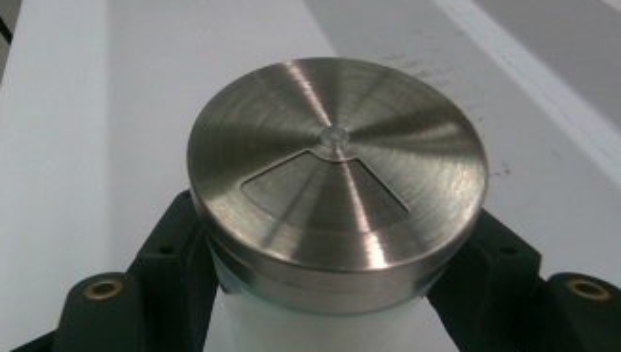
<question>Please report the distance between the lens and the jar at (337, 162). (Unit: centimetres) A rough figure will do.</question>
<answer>8 cm.</answer>
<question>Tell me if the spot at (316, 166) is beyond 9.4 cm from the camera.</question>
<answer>No.</answer>
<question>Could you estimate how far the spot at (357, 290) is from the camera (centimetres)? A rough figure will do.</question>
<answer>7 cm.</answer>
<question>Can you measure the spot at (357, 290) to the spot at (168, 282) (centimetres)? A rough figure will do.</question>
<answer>3 cm.</answer>
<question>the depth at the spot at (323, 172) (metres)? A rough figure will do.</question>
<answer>0.07 m.</answer>
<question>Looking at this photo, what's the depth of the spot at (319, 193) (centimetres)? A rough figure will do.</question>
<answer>7 cm.</answer>
